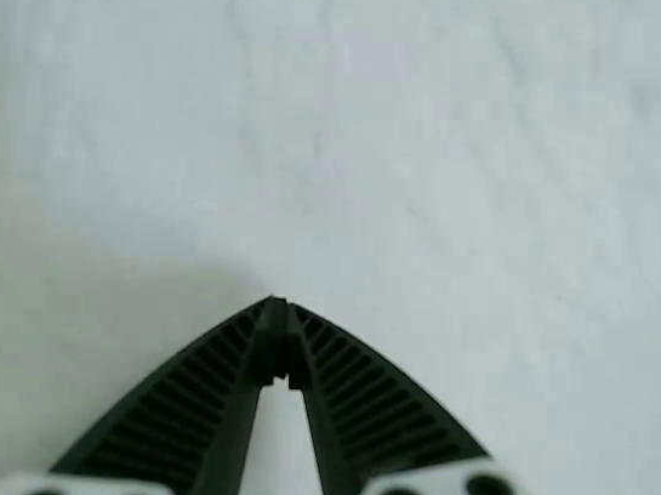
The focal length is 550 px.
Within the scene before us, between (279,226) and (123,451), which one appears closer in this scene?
(123,451)

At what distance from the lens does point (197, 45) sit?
0.146 metres

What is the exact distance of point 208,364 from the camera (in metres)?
0.104

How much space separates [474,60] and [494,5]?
0.055 ft

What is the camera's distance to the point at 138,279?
0.455 ft

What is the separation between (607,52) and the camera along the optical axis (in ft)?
0.494

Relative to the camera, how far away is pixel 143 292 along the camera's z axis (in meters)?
0.139

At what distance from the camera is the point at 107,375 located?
5.35 inches

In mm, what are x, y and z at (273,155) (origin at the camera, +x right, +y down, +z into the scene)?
(-15, -24, 144)

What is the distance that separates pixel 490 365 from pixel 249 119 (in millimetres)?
89

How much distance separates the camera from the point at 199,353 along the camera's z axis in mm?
105

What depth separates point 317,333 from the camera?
0.371 ft

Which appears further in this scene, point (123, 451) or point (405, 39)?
point (405, 39)

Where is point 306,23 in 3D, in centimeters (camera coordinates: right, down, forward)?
(-0.7, -6.1, 14.7)

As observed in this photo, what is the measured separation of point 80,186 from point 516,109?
0.117 metres

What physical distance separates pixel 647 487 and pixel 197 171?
139mm

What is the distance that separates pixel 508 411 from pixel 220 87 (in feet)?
0.367

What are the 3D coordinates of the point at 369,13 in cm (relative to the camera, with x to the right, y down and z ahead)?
(1.1, -6.3, 14.9)

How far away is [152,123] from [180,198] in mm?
22

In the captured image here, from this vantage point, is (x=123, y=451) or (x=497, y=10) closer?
(x=123, y=451)

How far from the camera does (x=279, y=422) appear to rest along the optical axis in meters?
0.137
